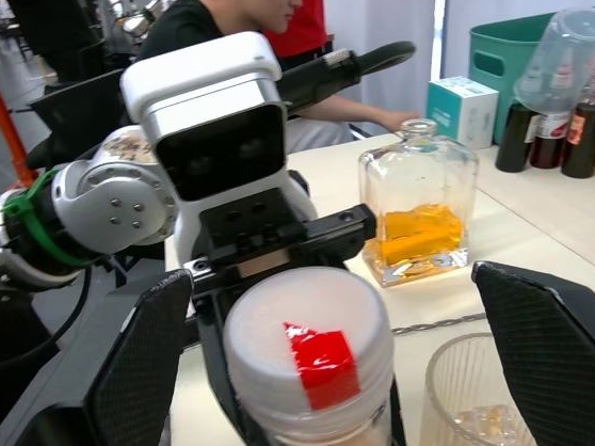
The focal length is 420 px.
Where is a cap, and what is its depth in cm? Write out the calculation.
Position in the image: (327, 304)
Edges: (290, 271), (330, 435)
Size in pixels = √((330 − 290)² + (435 − 271)²) = 169 px
True size ≈ 3.8 cm
Depth = focal length × true size ÷ size in pixels = 420 × 3.8 ÷ 169 = 9.4 cm
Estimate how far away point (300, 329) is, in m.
0.087
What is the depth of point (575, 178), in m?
0.520
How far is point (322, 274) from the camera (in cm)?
10.1
